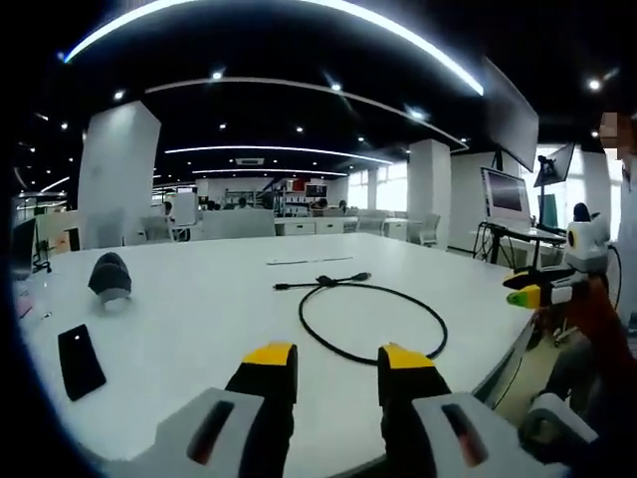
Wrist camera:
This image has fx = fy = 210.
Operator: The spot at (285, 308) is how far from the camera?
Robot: approximately 13.9 inches
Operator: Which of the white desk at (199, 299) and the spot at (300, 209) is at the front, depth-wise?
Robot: the white desk at (199, 299)
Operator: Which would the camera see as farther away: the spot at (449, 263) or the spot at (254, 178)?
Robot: the spot at (254, 178)
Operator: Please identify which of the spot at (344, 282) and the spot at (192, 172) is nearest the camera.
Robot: the spot at (344, 282)
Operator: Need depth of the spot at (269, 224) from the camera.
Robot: approximately 53.0 inches
